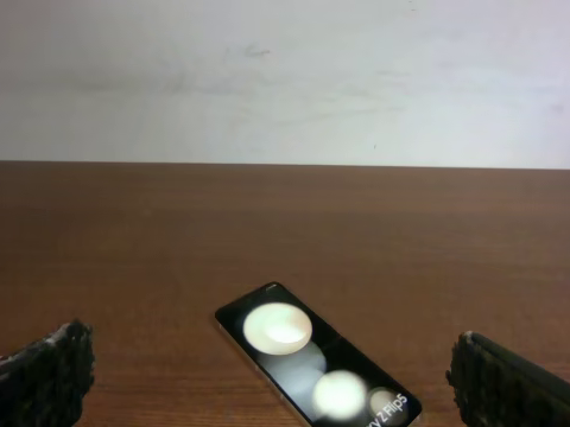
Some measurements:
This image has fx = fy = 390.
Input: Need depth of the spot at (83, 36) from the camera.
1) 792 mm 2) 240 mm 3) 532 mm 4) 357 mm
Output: 3
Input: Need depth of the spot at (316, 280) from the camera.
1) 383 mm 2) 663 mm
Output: 1
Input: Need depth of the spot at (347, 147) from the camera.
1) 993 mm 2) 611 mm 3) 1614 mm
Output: 2
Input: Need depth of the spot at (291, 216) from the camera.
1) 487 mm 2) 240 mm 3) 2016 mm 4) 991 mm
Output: 1
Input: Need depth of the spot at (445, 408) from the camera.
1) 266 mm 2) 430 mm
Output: 1
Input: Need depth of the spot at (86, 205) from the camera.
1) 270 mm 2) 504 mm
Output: 2
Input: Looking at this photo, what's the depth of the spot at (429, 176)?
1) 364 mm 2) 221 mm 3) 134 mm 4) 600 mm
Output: 4
